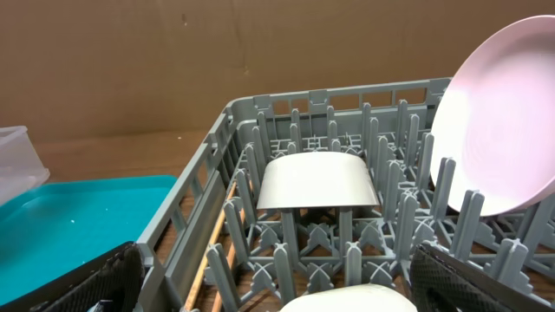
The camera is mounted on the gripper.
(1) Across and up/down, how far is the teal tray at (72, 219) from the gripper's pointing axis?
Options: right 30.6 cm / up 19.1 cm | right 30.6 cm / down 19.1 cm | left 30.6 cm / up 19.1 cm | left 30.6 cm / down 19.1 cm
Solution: left 30.6 cm / down 19.1 cm
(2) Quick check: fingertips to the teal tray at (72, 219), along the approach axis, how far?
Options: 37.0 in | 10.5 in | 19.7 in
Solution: 10.5 in
